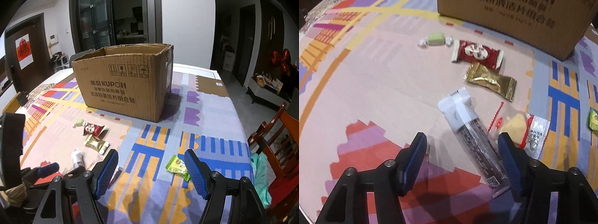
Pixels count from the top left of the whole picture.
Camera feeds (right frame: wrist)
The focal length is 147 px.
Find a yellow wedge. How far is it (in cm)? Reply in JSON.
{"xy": [519, 129], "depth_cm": 13.3}
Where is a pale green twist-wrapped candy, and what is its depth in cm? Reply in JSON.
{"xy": [435, 39], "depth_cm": 18.6}
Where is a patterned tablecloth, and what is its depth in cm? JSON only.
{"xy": [369, 79], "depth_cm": 16.1}
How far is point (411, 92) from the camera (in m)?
0.156
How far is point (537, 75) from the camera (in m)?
0.179
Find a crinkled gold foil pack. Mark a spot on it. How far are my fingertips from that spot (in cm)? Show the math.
Where the fingertips would meet: pixel (462, 135), depth ≈ 13.1 cm
Crinkled gold foil pack: pixel (491, 81), depth ≈ 15.7 cm
Ahead = object depth - fingertip depth = 15.7 - 13.1 = 2.6 cm
Right of the fingertips ≈ 3.2 cm
Down from the fingertips ≈ -5.2 cm
Total distance = √(ahead² + right² + down²) = √(2.6² + 3.2² + (-5.2)²) = 6.6 cm
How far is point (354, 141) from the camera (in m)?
0.123
